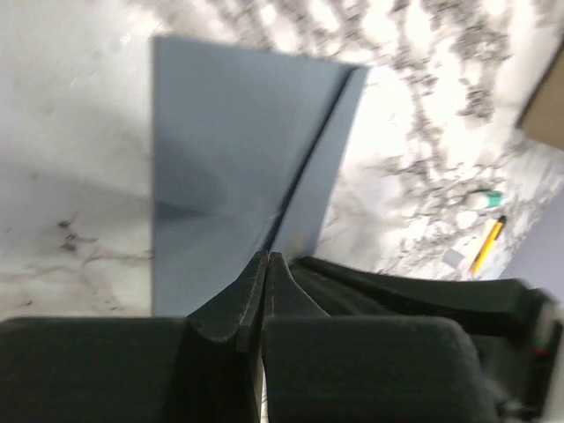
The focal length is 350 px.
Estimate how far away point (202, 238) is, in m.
0.17
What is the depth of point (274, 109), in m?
0.16
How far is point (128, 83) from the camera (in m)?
0.11
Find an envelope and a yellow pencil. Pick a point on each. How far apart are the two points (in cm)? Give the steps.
Envelope: pixel (251, 123), depth: about 15.2 cm
Yellow pencil: pixel (494, 233), depth: about 51.6 cm
Difference across the image: about 33.8 cm
Depth difference = 51.6 - 15.2 = 36.4 cm
Total distance = sqrt(difference across the image^2 + depth difference^2) = sqrt(33.8^2 + 36.4^2) = 49.7 cm
